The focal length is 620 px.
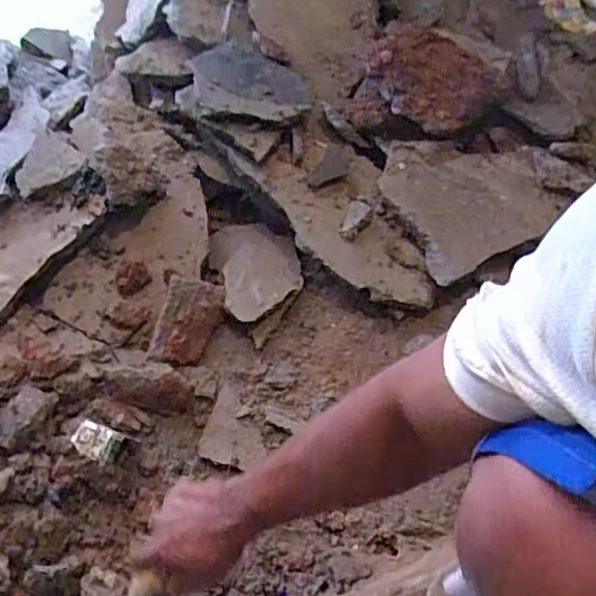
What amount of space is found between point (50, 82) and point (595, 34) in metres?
1.12

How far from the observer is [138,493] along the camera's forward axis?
777mm

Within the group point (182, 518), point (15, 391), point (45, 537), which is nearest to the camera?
point (182, 518)

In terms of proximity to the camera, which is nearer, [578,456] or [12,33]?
[578,456]

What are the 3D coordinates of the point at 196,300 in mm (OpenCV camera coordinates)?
(-146, 3, 877)

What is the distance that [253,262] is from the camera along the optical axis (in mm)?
923

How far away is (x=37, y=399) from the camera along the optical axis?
793 millimetres

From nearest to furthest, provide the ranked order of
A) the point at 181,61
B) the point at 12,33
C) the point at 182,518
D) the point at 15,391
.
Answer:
the point at 182,518, the point at 15,391, the point at 181,61, the point at 12,33

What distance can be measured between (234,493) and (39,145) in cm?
63.6

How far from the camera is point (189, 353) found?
2.815 feet

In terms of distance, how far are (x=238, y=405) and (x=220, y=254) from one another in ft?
0.81

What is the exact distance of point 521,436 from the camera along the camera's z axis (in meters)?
0.26

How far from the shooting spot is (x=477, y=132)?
0.99 m

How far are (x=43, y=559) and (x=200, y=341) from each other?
0.33 metres

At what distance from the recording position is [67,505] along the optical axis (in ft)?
2.44

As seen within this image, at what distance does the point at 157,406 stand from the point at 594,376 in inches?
27.16

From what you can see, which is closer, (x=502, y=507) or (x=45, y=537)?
(x=502, y=507)

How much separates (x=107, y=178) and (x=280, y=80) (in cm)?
31.1

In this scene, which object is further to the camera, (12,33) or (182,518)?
(12,33)

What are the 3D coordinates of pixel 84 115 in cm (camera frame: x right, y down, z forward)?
(-36.1, -30.9, 101.6)

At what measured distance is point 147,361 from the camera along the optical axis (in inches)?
32.58

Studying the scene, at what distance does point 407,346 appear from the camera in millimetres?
903

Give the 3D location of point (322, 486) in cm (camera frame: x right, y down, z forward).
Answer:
(1.9, 14.9, 49.5)
